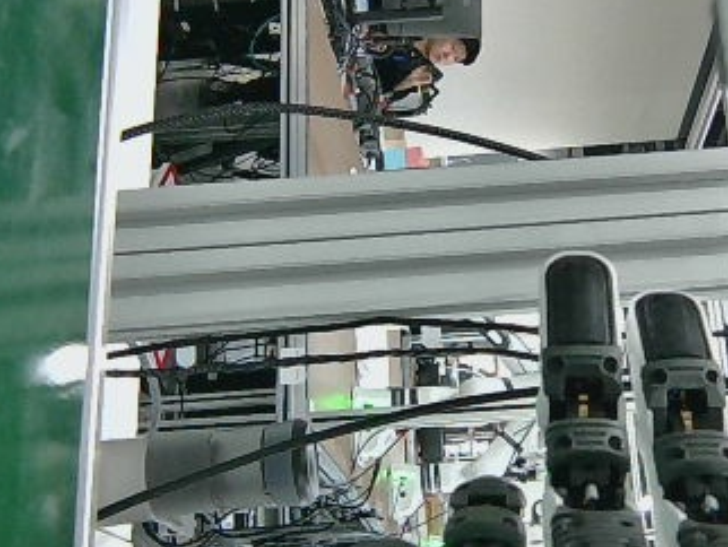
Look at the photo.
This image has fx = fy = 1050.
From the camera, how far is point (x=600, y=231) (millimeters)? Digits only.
435
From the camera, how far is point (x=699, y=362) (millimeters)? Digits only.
222
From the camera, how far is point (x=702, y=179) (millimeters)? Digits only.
435
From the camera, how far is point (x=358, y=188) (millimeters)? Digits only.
453
